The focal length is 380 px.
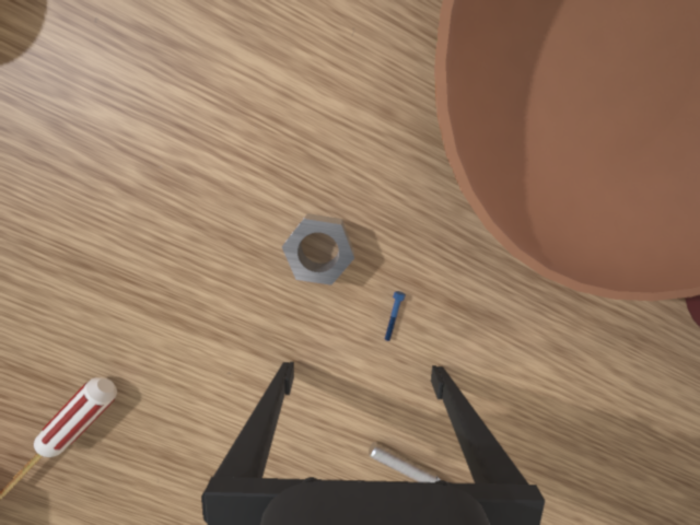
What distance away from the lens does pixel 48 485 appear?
0.662 ft

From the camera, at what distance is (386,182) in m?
0.157

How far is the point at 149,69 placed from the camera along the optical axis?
0.145m

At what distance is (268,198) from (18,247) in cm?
11.3

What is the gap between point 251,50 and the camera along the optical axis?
0.470ft

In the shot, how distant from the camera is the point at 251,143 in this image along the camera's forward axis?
0.502 feet

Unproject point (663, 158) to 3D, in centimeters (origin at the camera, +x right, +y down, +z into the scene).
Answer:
(12.5, -4.2, 15.1)

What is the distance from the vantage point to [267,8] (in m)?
0.139

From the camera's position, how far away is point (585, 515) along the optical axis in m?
0.209

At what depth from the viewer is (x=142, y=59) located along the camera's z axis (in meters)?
0.144

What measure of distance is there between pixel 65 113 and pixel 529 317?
215mm

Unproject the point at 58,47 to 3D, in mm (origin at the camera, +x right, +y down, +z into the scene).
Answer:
(-110, -81, 143)
